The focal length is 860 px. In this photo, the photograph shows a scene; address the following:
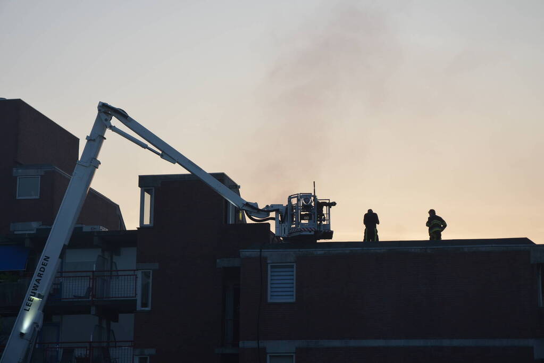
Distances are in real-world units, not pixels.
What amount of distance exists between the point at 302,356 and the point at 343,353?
5.11 feet

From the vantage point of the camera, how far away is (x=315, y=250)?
33625 millimetres

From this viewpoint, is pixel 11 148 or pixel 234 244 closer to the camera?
pixel 234 244

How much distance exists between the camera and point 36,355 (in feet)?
130

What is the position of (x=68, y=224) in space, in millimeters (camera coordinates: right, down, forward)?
(-7959, 1667, 33844)

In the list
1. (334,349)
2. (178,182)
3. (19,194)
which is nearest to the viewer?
(334,349)

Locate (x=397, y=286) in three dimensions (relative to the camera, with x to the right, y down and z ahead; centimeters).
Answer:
(478, 401, 3291)

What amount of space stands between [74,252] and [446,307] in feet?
65.7

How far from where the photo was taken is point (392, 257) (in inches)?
1304

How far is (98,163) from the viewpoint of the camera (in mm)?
34969

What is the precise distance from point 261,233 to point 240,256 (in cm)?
156

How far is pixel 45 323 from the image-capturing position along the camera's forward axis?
140 feet

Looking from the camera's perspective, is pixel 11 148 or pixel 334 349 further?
pixel 11 148

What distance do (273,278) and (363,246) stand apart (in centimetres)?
373

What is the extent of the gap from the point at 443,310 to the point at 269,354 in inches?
268

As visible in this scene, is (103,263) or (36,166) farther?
(36,166)

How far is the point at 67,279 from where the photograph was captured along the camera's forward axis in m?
40.5

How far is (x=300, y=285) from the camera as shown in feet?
110

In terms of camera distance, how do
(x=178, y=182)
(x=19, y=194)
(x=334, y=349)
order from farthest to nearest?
1. (x=19, y=194)
2. (x=178, y=182)
3. (x=334, y=349)

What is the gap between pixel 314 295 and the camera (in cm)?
3338

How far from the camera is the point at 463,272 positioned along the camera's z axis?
107 ft

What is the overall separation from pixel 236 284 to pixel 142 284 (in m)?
4.09

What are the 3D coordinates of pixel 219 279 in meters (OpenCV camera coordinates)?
(-2.25, 4.19, 36.97)
